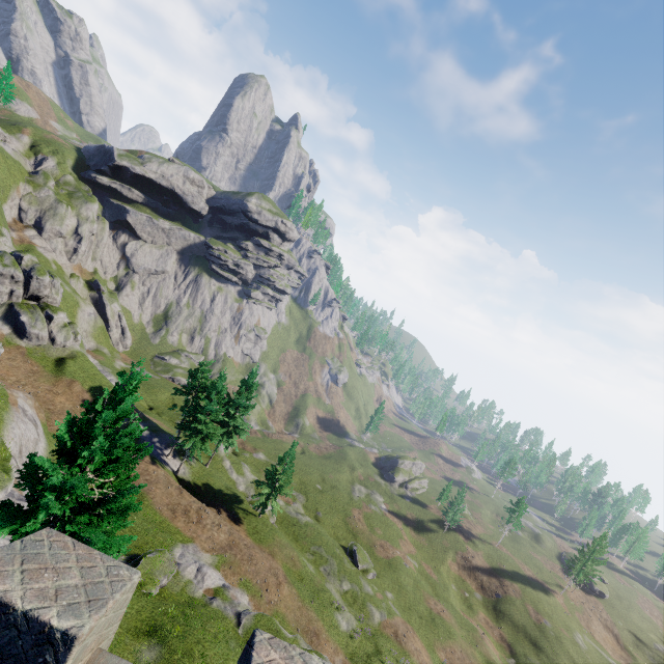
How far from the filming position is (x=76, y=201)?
6209cm

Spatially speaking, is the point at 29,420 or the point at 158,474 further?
the point at 158,474

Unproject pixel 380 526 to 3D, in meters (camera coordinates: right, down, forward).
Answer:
(8.53, 34.39, 58.69)

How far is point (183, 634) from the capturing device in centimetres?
1942

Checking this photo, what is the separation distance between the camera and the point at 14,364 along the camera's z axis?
34188mm

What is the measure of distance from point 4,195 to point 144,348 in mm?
32513

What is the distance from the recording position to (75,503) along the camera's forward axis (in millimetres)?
11117

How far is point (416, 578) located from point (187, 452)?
132 feet

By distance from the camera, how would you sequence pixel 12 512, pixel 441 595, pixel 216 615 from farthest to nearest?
1. pixel 441 595
2. pixel 216 615
3. pixel 12 512

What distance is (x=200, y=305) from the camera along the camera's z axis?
78938 mm

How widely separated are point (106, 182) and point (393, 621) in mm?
89299

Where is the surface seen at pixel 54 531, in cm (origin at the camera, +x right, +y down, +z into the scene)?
(-351, 252, 420)

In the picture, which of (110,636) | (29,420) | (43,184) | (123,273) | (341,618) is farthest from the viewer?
(123,273)

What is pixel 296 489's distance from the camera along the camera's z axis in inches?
2244

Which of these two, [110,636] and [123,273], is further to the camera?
[123,273]

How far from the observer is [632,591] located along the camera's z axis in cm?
7762

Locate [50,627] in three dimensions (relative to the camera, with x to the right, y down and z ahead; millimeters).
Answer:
(-2529, 2650, 2980)

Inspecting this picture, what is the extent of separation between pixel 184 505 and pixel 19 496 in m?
14.8

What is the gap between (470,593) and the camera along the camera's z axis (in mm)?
57312

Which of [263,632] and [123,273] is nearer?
[263,632]

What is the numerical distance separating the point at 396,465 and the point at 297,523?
39.1 meters

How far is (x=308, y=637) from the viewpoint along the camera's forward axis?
2908 centimetres

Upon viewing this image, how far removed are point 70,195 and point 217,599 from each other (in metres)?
71.6
